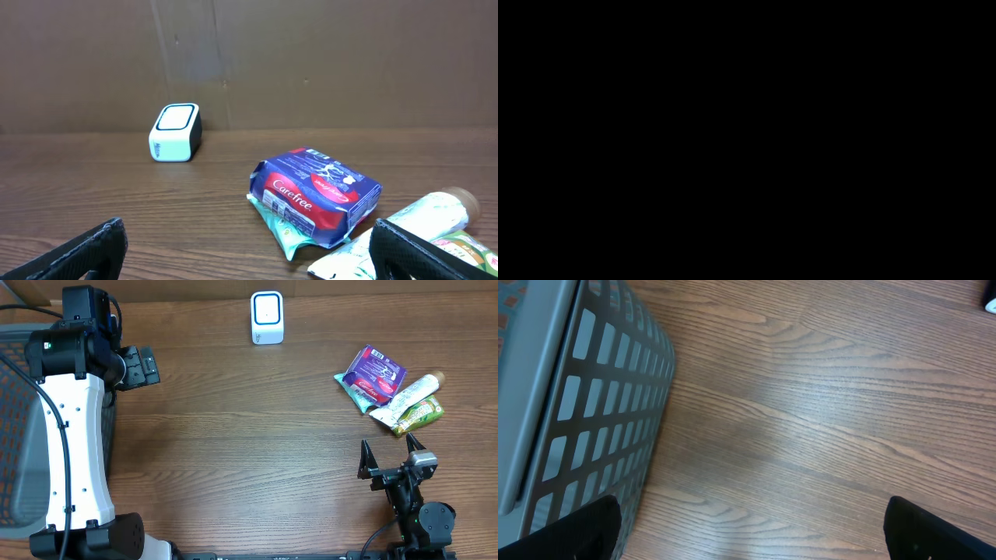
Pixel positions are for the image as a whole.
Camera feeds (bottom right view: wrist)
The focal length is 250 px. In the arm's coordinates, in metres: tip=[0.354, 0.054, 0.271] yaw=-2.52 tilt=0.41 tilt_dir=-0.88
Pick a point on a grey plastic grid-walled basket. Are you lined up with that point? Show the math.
Grey plastic grid-walled basket: at (600, 420)
Where the gripper would land: (753, 435)
Error right in the picture ≈ -0.108 m
Error up in the picture ≈ 0.029 m
Picture right, in the arm's axes = (cos(yaw), sin(yaw)) = (cos(-2.52), sin(-2.52)) = (-0.813, -0.582)
Picture up, in the arm's axes = (-sin(yaw), cos(yaw)) = (0.582, -0.813)
Move = error right * picture right + error up * picture up = -0.108 * (-0.813, -0.582) + 0.029 * (0.582, -0.813) = (0.105, 0.039) m
New position = tip + move = (0.354, 0.054) + (0.105, 0.039) = (0.459, 0.093) m
Length of the move = sqrt(0.105^2 + 0.039^2) = 0.112 m
Lined up (within 0.02 m)? 0.112 >= 0.02, so no
